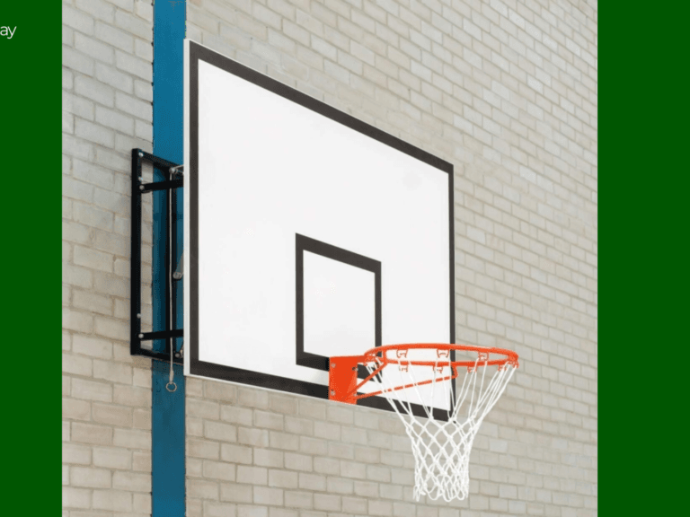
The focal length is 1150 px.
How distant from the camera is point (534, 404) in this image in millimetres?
6801

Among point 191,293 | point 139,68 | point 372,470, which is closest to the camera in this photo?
point 191,293

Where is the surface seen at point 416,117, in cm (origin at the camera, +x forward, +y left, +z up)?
(619, -38, 76)

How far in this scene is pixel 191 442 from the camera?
460 cm

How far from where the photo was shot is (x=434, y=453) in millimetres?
6034

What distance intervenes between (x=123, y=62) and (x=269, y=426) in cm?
167

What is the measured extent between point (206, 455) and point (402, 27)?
2.72 m

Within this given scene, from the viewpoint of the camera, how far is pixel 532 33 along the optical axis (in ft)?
24.2

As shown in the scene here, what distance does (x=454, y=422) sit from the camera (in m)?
4.87

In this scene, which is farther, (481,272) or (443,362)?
(481,272)

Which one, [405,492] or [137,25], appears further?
[405,492]

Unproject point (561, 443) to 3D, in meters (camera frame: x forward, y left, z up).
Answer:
(7.05, -1.32, -1.14)

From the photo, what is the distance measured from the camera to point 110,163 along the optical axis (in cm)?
445

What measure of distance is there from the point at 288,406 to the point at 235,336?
1121 millimetres

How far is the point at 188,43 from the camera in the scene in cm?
406

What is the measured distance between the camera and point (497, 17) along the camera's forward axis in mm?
7056

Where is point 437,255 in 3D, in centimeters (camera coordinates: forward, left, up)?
(506, -41, 1)

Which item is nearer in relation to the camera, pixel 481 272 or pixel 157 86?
pixel 157 86

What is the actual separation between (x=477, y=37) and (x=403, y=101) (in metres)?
0.99

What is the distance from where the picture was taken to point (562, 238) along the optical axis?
7390mm

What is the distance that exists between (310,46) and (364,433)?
1.89 m

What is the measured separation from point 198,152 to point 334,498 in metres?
1.99

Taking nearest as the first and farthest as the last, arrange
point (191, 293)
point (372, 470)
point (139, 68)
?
1. point (191, 293)
2. point (139, 68)
3. point (372, 470)
